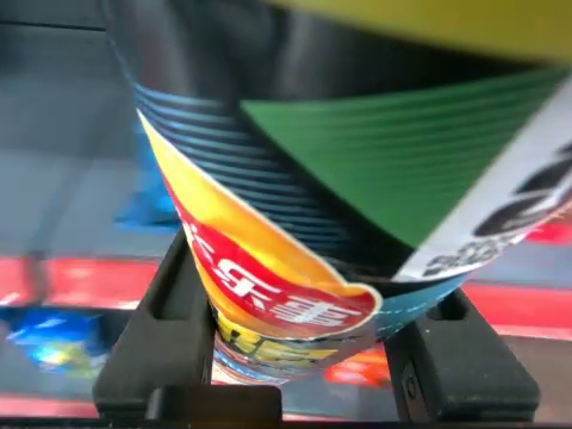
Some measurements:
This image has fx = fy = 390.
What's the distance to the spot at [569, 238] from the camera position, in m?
0.370
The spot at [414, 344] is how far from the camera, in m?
0.084
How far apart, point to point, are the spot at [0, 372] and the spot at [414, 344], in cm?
83.1
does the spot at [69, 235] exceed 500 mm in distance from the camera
No
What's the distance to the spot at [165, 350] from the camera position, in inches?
3.0
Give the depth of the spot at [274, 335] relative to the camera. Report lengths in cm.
7.9
